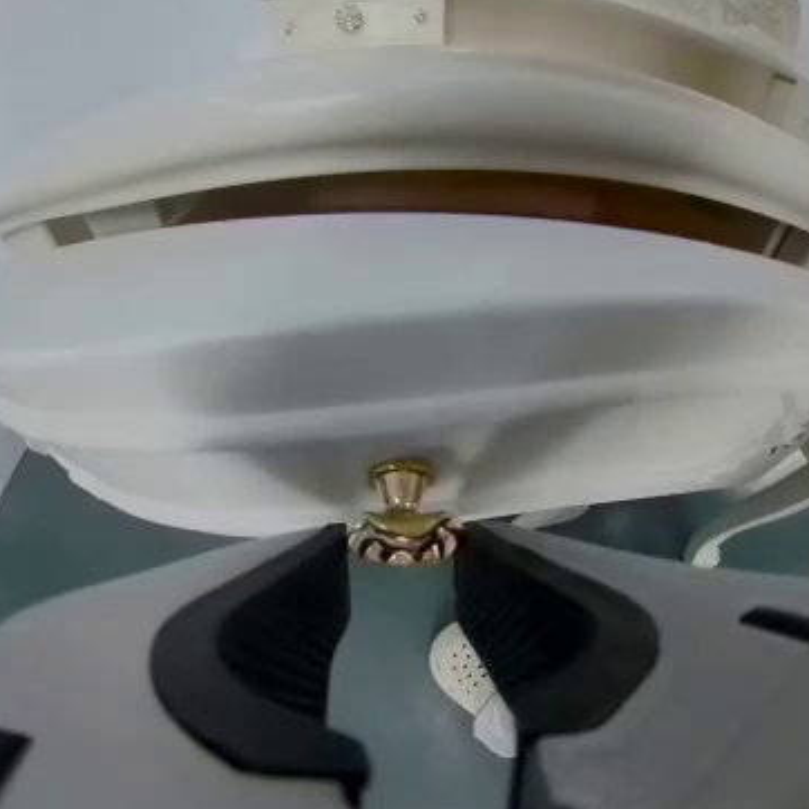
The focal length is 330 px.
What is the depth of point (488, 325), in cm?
7.2
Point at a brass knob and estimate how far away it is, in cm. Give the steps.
Pixel: (396, 535)
Edge pixels: (395, 564), (427, 464)
Span in pixels = sqrt((427 - 395)^2 + (564 - 464)^2) = 105 px
Real span ≈ 3.0 cm
Distance from the camera = focal length * real span / span in pixels = 330 * 3.0 / 105 = 9.4 cm
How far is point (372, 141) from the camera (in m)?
0.077
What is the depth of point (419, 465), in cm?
9.4
